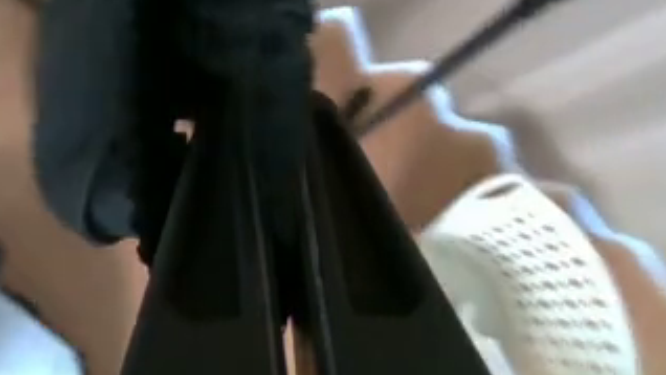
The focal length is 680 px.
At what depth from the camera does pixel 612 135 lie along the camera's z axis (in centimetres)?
126.2

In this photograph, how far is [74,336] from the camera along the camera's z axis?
1195 mm

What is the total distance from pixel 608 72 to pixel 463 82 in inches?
12.32

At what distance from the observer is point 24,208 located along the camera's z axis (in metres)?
1.21

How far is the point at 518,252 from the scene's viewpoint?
1305 millimetres

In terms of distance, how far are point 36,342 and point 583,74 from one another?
946mm

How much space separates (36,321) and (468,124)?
0.97 metres

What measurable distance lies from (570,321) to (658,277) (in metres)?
0.43

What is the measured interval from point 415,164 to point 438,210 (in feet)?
0.34

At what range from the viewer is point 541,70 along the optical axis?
1.21 meters

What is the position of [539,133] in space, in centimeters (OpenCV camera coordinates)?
(38.9, -10.9, 140.0)

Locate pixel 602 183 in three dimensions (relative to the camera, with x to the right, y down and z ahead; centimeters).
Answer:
(50.7, -1.3, 142.2)

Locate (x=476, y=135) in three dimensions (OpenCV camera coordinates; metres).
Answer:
(0.299, -0.116, 1.533)

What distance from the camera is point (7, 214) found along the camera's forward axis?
3.920 ft

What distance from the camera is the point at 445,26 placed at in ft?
4.13

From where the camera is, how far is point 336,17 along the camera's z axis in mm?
1470

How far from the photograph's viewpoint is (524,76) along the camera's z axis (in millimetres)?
1250

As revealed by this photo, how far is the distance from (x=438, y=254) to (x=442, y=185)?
15.7cm
